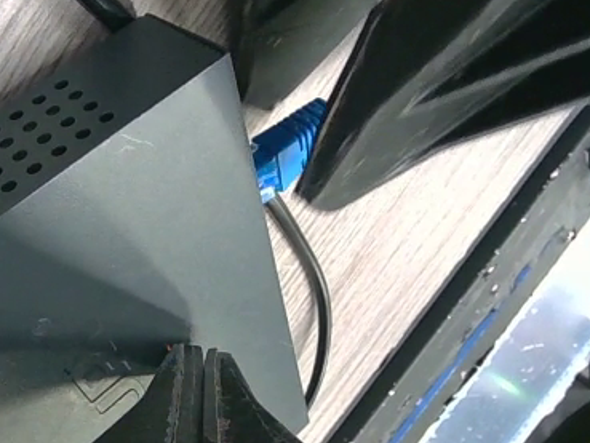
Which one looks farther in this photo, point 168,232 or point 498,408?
point 498,408

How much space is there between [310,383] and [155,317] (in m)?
0.142

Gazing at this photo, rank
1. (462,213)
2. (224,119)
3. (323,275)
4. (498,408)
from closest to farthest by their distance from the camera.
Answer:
1. (224,119)
2. (323,275)
3. (462,213)
4. (498,408)

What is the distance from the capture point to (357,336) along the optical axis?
288 mm

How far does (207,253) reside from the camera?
5.26 inches

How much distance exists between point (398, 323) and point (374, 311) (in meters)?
0.035

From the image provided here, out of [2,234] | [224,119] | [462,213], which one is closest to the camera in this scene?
[2,234]

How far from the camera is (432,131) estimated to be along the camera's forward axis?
0.426 feet

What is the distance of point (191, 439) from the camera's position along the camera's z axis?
8.5 centimetres

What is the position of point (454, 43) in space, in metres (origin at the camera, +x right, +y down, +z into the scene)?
(0.021, -0.024, 0.090)

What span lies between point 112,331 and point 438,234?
0.662 feet

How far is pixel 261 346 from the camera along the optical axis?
171mm

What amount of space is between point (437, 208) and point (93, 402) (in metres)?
0.189

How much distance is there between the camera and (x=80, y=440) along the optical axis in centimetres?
13.3

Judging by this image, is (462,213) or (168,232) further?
(462,213)

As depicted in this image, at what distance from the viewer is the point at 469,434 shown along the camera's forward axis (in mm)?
549

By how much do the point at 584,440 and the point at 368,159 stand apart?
0.907m

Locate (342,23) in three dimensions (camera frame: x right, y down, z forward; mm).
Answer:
(11, -45, 152)

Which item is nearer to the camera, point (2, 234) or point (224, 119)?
point (2, 234)

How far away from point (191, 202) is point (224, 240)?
0.053 feet

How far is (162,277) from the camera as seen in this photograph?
0.415ft

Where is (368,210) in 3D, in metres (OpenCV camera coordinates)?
(0.026, -0.004, 0.238)

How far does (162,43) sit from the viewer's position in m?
0.116
